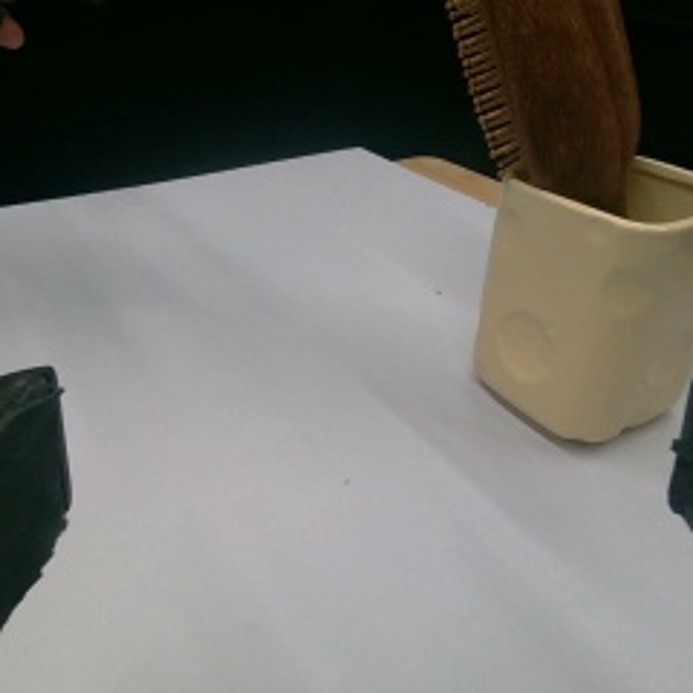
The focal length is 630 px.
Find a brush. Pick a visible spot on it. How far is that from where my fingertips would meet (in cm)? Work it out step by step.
Where the fingertips would meet: at (363, 382), depth ≈ 11.2 cm
Brush: at (547, 62), depth ≈ 23.9 cm
Forward = object depth − fingertip depth = 23.9 − 11.2 = 12.7 cm
Right of the fingertips ≈ 8.0 cm
Down from the fingertips ≈ -11.5 cm
Distance = √(forward² + right² + down²) = √(12.7² + 8.0² + (-11.5)²) = 18.9 cm
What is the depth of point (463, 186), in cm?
62.7
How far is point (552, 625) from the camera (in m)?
0.21
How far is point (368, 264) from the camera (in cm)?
44.7
